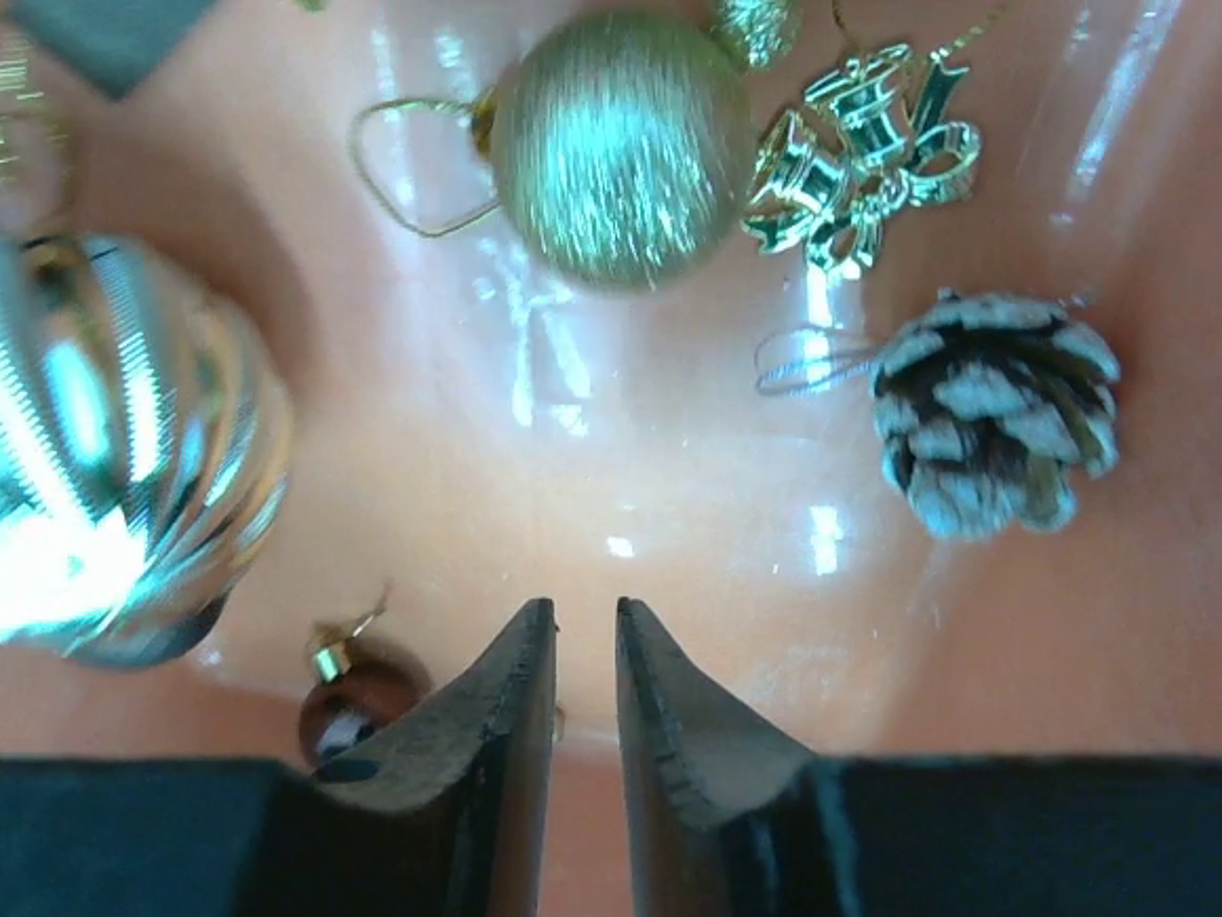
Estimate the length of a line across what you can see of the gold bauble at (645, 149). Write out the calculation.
Physical size ≈ 3.8 cm
Opposite edges: (489, 149), (755, 149)
Size in the image = 755 - 489 = 266 px
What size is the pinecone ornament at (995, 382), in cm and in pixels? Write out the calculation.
Physical size ≈ 3.7 cm
Opposite edges: (992, 533), (998, 293)
Size in the image = √((998 - 992)² + (533 - 293)²) = 240 px
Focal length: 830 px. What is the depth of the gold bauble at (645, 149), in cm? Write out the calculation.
Distance from the camera = focal length × physical size / size in the image = 830 × 3.8 / 266 = 11.9 cm
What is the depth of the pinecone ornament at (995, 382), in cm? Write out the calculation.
Distance from the camera = focal length × physical size / size in the image = 830 × 3.7 / 240 = 12.8 cm
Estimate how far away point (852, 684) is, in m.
0.221
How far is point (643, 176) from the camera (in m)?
0.111
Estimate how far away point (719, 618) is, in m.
0.213
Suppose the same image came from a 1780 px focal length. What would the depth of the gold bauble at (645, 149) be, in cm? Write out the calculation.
Distance from the camera = focal length × physical size / size in the image = 1780 × 3.8 / 266 = 25.4 cm
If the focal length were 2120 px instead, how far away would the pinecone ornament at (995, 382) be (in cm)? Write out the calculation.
Distance from the camera = focal length × physical size / size in the image = 2120 × 3.7 / 240 = 32.7 cm
